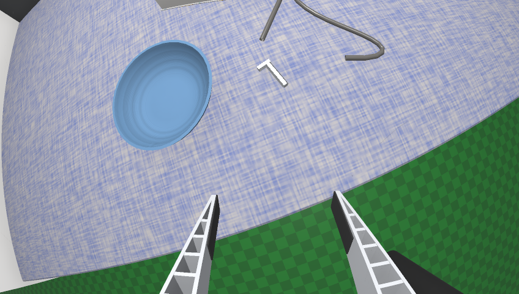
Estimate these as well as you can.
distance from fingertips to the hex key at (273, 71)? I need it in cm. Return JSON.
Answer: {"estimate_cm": 14.6}
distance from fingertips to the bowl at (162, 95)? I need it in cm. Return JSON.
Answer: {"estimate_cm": 19.0}
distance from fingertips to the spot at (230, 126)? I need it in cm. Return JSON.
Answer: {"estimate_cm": 12.1}
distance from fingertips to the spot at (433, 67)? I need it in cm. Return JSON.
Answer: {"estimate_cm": 23.7}
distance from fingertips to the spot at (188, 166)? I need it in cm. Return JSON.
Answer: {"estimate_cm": 13.2}
